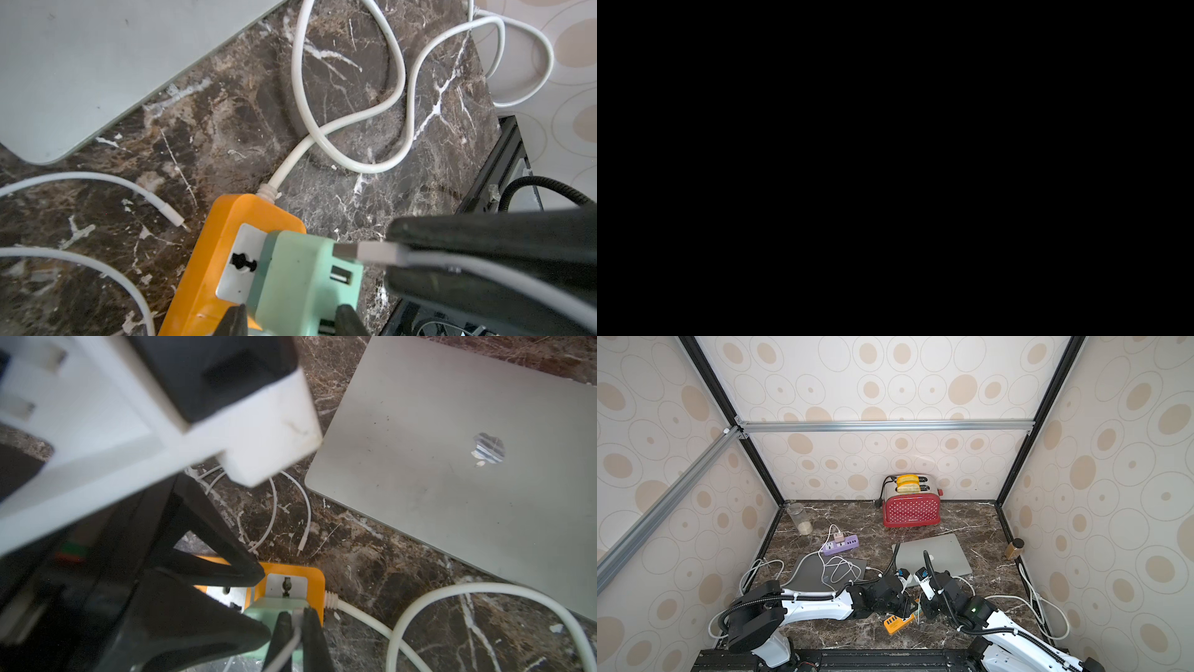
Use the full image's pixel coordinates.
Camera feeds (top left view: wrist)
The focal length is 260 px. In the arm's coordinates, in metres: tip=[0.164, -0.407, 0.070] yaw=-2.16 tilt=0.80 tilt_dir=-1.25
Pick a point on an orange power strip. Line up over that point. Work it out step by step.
Orange power strip: pixel (198, 294)
Where the gripper would land: (287, 319)
Offset right in the picture ≈ -0.024 m
Offset up in the picture ≈ 0.003 m
Picture right, in the arm's axes = (cos(yaw), sin(yaw)) = (cos(-2.16), sin(-2.16)) = (-0.556, -0.831)
Picture up, in the arm's axes = (-sin(yaw), cos(yaw)) = (0.831, -0.556)
Move = offset right × picture right + offset up × picture up = -0.024 × (-0.556, -0.831) + 0.003 × (0.831, -0.556) = (0.016, 0.018) m
Goal = tip + move = (0.164, -0.407) + (0.016, 0.018) = (0.180, -0.389) m
Length of the move = √(0.016² + 0.018²) = 0.024 m
Lined up before moving (within 0.02 m)? 0.024 ≥ 0.02, so no
